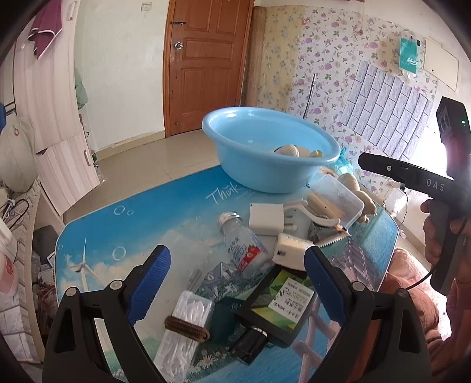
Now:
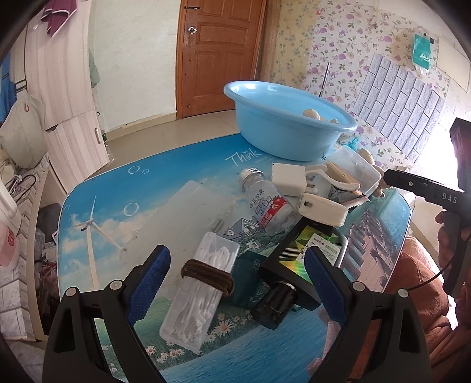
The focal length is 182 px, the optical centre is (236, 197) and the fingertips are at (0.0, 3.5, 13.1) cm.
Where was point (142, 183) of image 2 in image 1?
[128, 225]
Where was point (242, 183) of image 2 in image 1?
[220, 228]
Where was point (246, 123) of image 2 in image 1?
[225, 159]
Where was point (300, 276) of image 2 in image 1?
[270, 322]
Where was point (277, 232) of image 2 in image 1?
[254, 275]
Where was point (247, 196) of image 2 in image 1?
[225, 240]
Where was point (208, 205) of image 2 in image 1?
[188, 256]
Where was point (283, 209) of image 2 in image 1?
[257, 257]
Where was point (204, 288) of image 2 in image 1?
[184, 337]
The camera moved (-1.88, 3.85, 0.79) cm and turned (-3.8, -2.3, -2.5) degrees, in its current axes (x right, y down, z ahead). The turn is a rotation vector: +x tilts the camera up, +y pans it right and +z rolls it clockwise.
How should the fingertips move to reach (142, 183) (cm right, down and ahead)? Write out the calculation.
In image 1: (128, 225)
Lens distortion: too large to triangulate
Depth by eye ≈ 22.4 cm
Right of the camera ≈ -12.9 cm
Down from the camera ≈ -2.0 cm
From the fingertips = (right, down, depth) - fingertips = (-12.9, -2.0, 22.4) - (0.0, 3.5, 13.1) = (-12.9, -5.5, 9.3) cm
If I closed now, would that point be between the fingertips? no
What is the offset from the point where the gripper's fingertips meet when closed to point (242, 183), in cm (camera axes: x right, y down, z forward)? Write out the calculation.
In image 1: (220, 228)
Lens distortion: small
With the camera's turn undone = (220, 228) rotated by (3.8, 2.3, 2.5) degrees = (226, 215)
Disparity in y = 215 - 183 = 32 px
Pixels from centre = 215 - 197 = 18 px
Depth = (focal length × move down - pixels from centre × move ahead) / disparity = (182 × 3.85 - 18 × 0.79) / 32 = (700.7 - 14.22) / 32 = 686.48 / 32 = 21.5 cm
Right of the camera = (x - centre x) × depth / focal length = (242 - 236) × 21.5 / 182 = 0.7 cm
Down from the camera = (y - centre y) × depth / focal length = (183 - 197) × 21.5 / 182 = -1.7 cm
From the fingertips = (right, down, depth) - fingertips = (0.7, -1.7, 21.5) - (0.0, 3.5, 13.1) = (0.7, -5.2, 8.4) cm
If I closed now, would that point be between the fingertips? no
